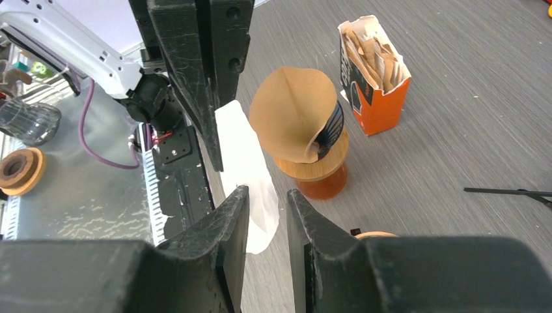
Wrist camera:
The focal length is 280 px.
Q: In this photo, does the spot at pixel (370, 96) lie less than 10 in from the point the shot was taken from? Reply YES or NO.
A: NO.
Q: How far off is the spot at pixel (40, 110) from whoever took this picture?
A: 26.6 in.
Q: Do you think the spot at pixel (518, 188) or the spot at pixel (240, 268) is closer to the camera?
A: The spot at pixel (240, 268).
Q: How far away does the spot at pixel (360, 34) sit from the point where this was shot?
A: 17.5 in.
